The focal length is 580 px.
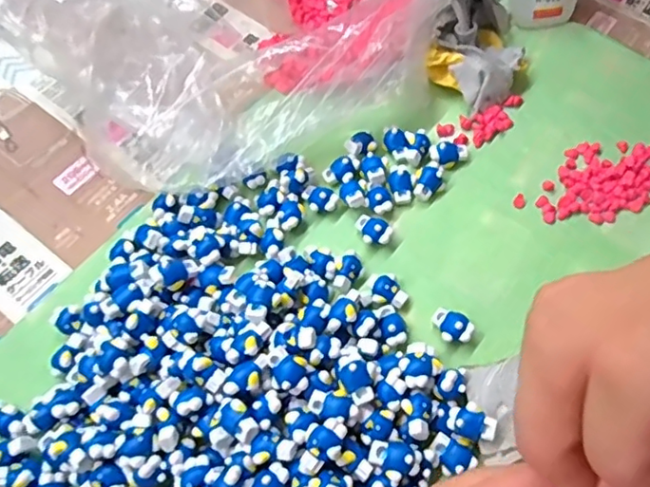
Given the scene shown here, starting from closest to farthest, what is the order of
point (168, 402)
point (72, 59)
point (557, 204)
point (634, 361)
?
point (634, 361)
point (168, 402)
point (557, 204)
point (72, 59)

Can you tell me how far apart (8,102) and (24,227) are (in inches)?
3.79

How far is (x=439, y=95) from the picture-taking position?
35.1 cm

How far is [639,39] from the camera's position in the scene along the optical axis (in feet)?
1.136

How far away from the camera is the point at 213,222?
0.327 m

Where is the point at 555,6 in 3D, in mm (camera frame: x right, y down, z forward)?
(148, -153, 345)

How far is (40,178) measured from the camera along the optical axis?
37.0 cm

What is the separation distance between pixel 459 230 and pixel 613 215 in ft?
0.282

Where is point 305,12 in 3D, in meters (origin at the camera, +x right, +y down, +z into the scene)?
(-0.011, -0.156, 0.391)

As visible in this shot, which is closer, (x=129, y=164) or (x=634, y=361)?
(x=634, y=361)

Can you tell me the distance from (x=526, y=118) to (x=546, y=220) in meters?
0.073

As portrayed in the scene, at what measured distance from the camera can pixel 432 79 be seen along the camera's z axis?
349 mm

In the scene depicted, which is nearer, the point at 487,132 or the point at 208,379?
the point at 208,379

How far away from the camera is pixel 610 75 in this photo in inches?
13.35

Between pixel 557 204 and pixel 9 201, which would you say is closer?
pixel 557 204

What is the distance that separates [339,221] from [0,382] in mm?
182

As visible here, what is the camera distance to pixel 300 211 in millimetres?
325

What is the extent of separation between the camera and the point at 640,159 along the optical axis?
0.984 feet

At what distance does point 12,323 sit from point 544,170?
0.972 ft

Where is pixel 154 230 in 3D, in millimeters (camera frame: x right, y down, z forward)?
(-87, -8, 327)

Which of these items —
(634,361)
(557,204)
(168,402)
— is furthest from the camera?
(557,204)

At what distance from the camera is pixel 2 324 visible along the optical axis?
331 millimetres

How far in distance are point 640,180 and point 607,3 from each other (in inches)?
5.79
